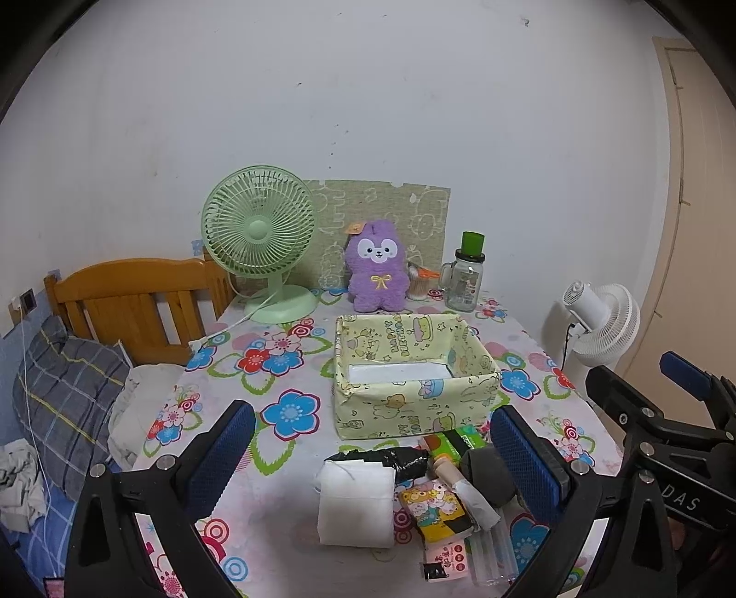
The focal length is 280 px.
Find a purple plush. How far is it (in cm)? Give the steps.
Location: (374, 254)
Edge pixels: (351, 269), (405, 263)
Size in the image = √((405 - 351)² + (269 - 263)²) = 54 px
Real size ≈ 12.6 cm
Distance from the camera = focal length · real size / size in the image = 280 · 12.6 / 54 = 65.3 cm
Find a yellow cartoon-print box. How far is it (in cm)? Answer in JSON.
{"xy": [412, 407], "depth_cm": 30.5}
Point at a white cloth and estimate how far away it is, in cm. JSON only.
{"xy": [149, 385], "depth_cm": 48.8}
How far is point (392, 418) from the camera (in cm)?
31.4
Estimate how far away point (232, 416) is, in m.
0.09
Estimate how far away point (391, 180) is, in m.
0.63
